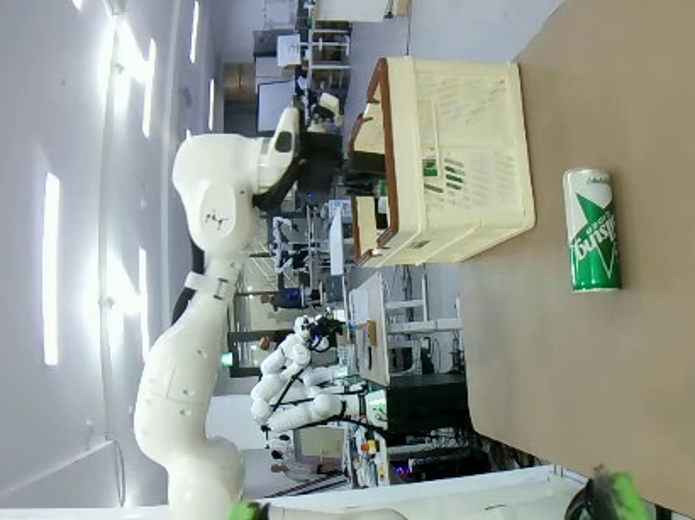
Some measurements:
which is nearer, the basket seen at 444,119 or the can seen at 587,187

can

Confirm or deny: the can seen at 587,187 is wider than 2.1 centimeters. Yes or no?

Yes.

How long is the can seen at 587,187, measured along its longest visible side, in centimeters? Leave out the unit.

12.7

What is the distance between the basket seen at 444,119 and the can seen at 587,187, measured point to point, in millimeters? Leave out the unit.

269

